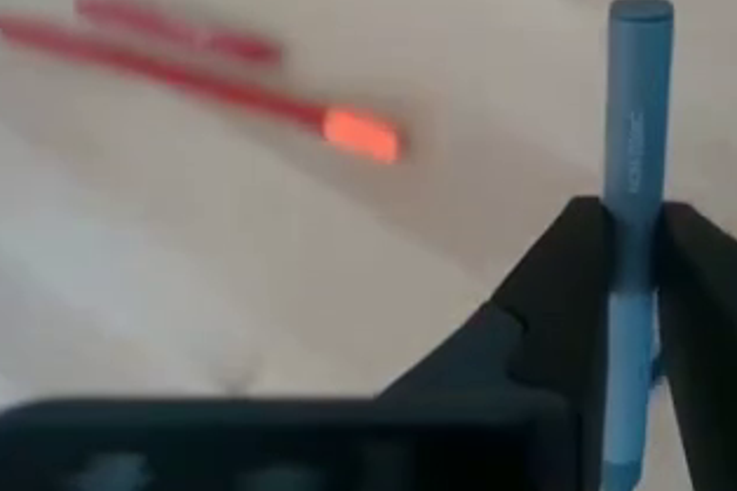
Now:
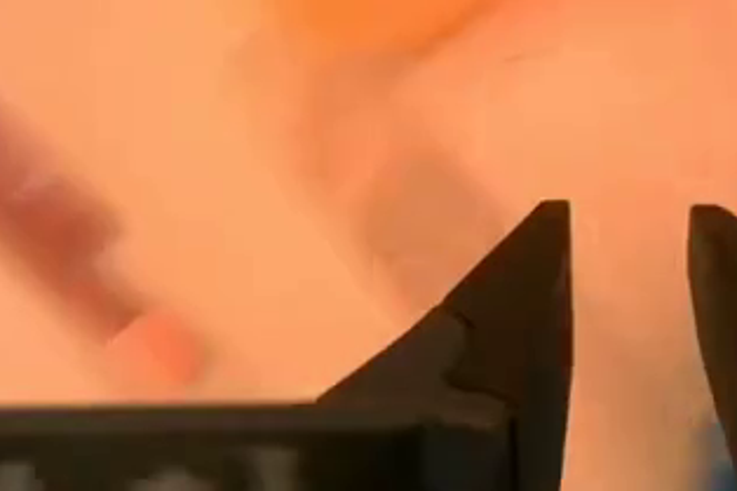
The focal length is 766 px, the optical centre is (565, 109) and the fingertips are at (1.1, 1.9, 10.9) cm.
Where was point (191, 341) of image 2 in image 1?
[392, 126]
